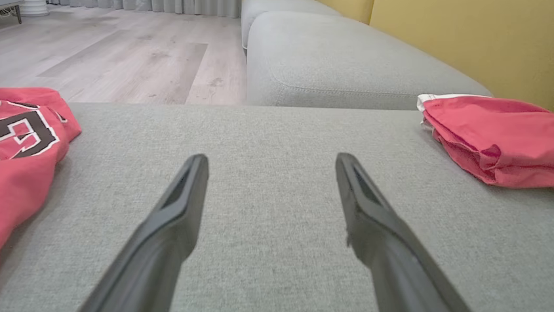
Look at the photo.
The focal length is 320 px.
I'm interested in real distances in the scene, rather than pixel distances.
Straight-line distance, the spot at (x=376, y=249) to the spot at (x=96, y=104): 43.7 centimetres.
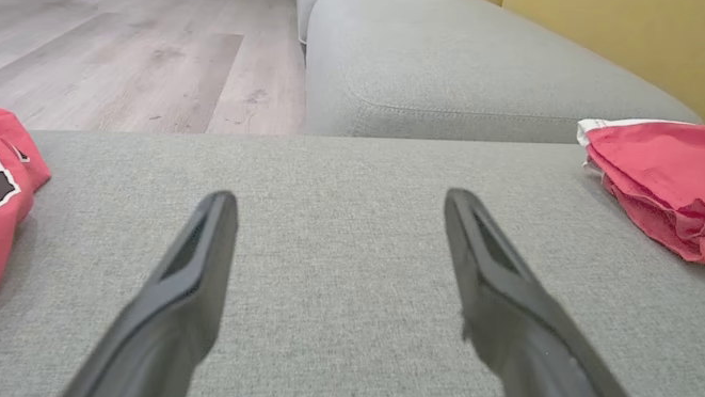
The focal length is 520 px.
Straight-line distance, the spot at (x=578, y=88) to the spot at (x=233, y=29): 199.1 centimetres.
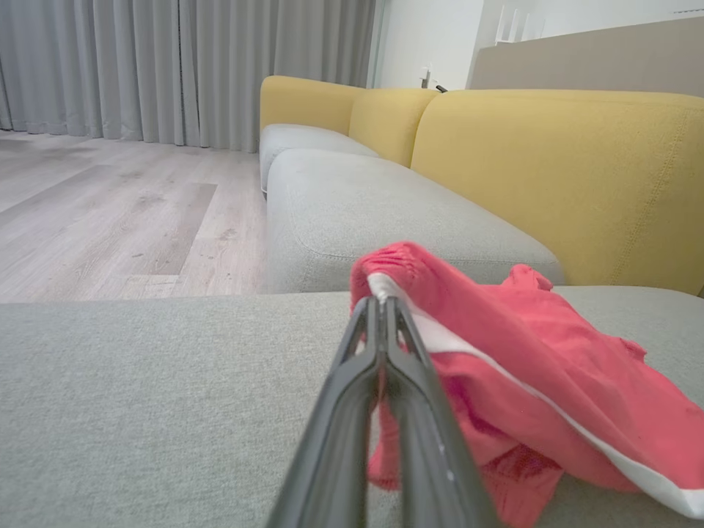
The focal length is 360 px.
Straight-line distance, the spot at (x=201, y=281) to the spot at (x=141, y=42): 284.7 centimetres.
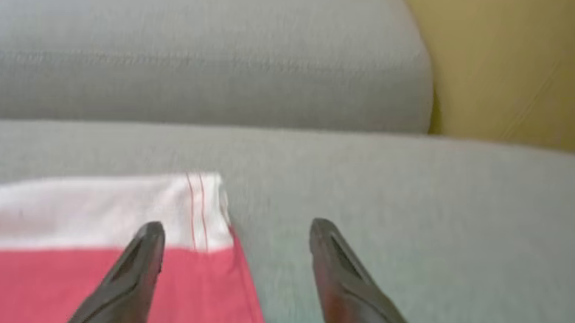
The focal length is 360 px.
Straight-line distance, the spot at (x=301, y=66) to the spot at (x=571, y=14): 21.4 centimetres.
